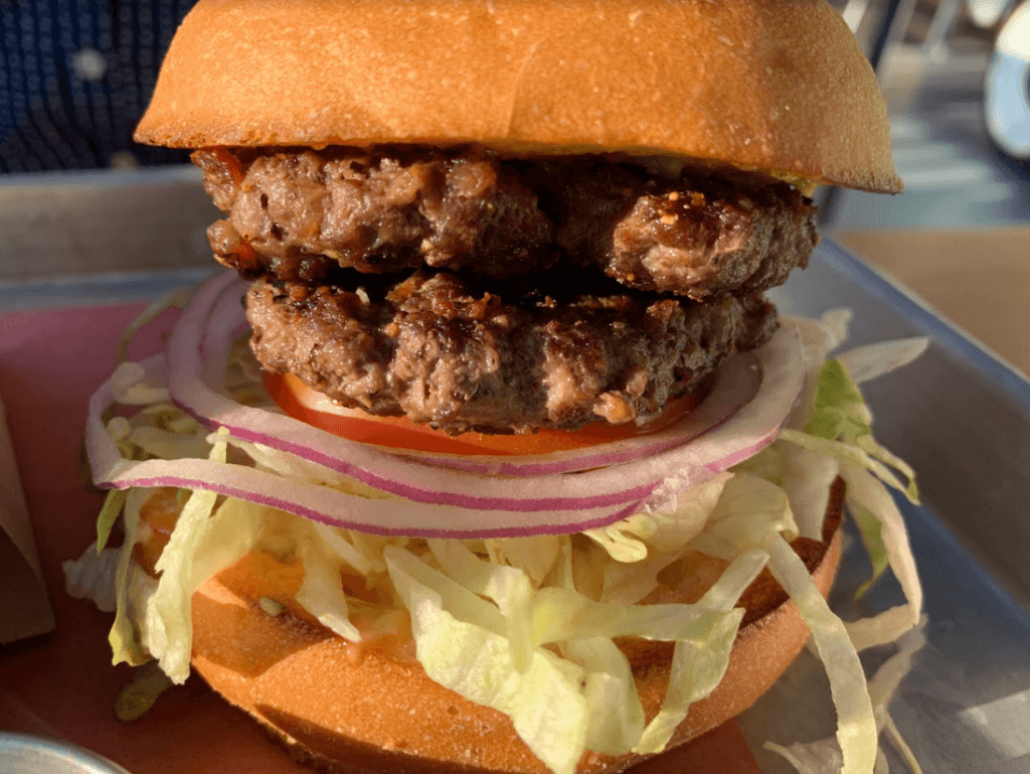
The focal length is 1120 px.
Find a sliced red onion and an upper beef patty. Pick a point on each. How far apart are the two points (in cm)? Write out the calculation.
Sliced red onion: pixel (333, 500), depth ≈ 17.0 cm
Upper beef patty: pixel (503, 219), depth ≈ 16.2 cm
Offset in the image plane ≈ 4.9 cm
Depth offset = 17.0 - 16.2 = 0.8 cm
Total distance = sqrt(offset in the image plane^2 + depth offset^2) = sqrt(4.9^2 + 0.8^2) = 5.0 cm
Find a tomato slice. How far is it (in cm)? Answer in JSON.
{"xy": [440, 440], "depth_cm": 17.7}
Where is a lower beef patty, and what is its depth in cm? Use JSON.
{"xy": [499, 347], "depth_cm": 16.5}
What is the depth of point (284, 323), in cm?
17.2
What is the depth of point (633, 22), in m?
0.15
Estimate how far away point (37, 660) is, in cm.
19.7
